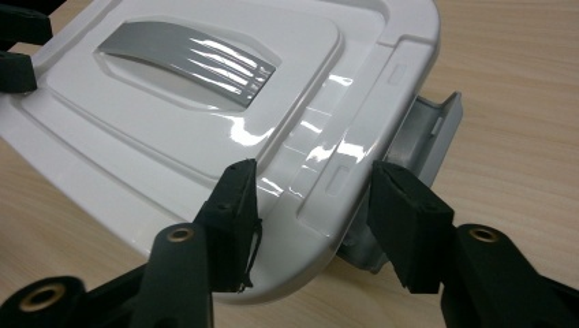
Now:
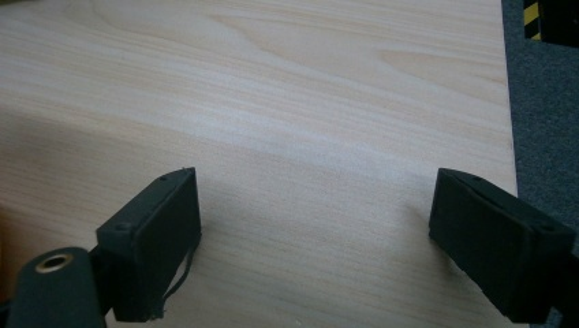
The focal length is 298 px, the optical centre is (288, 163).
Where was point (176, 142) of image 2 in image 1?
out of view
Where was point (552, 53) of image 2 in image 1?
out of view
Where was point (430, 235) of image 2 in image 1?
on the gripper
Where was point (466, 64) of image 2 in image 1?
out of view
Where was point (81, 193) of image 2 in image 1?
out of view
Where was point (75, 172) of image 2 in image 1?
out of view
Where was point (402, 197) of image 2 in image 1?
out of view
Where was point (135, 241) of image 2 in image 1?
on the gripper
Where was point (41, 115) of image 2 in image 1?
out of view
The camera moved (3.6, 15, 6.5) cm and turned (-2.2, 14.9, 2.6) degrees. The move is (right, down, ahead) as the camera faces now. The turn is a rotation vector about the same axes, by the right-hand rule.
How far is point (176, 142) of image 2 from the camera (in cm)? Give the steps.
In image 1: out of view, so can't triangulate
Estimated depth ≈ 12.0 cm
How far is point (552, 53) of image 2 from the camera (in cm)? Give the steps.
In image 1: out of view, so can't triangulate
Estimated depth ≈ 102.3 cm
